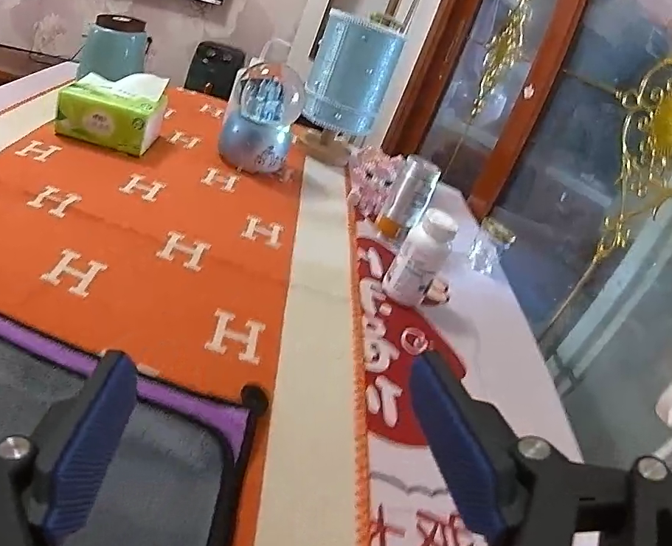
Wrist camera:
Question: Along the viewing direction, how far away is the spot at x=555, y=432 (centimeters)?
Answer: Approximately 41.9 centimeters

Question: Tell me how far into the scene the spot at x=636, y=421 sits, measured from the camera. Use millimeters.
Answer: Approximately 459 millimeters

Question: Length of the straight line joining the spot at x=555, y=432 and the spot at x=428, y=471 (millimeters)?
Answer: Approximately 188 millimeters

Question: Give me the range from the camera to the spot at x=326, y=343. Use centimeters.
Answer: Approximately 39.8 centimeters

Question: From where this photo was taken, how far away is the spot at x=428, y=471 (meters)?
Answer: Approximately 0.324 meters

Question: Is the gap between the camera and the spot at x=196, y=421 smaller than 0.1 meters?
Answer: No

